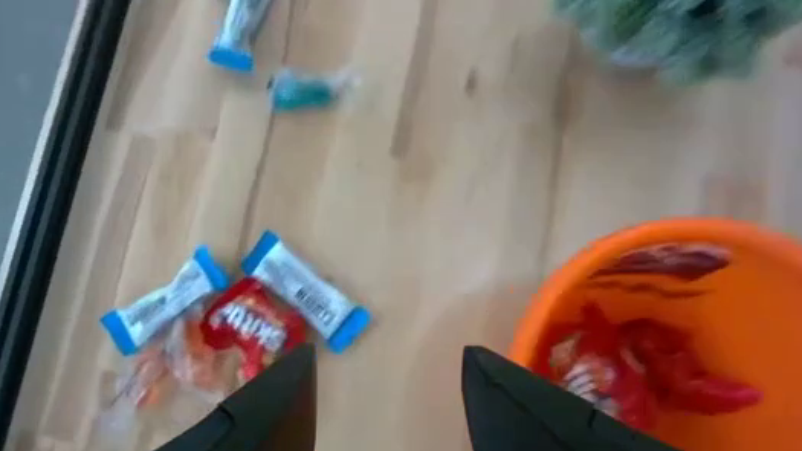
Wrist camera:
1. The spiky green plant at (700, 38): left or right of the hand?
A. right
B. left
A
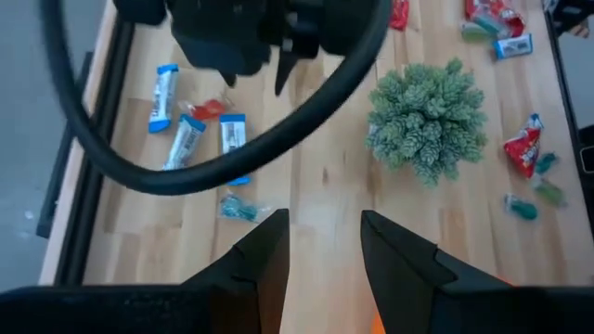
2. The spiky green plant at (428, 120): left or right of the hand?
A. left
B. right
B
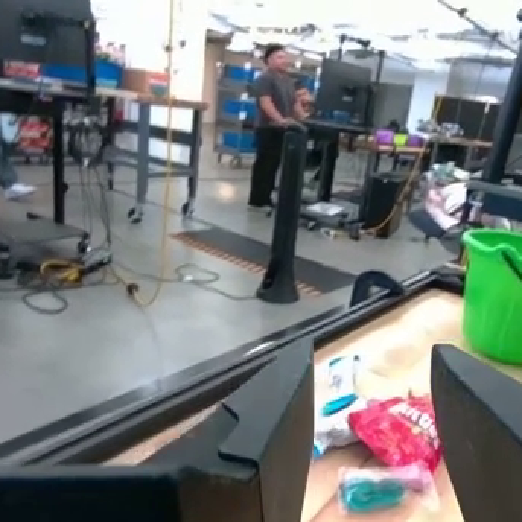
3. The red candy packet at (394, 426): left or right of the hand?
A. right
B. left
A
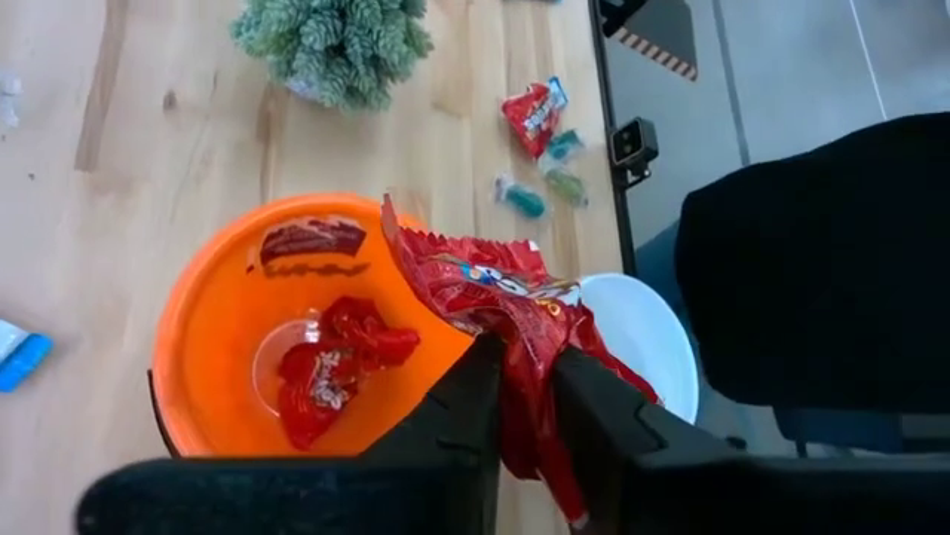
4. The orange pumpkin-face bucket at (299, 254): left or right of the hand?
A. left
B. right
A
